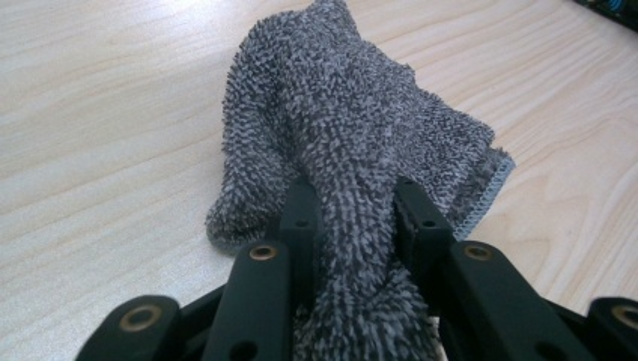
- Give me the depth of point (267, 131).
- approximately 10.9 centimetres
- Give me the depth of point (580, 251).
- approximately 15.8 centimetres
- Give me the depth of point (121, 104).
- approximately 13.5 centimetres
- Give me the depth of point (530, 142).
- approximately 18.1 centimetres
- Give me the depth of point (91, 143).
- approximately 12.5 centimetres
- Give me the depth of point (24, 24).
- approximately 13.9 centimetres
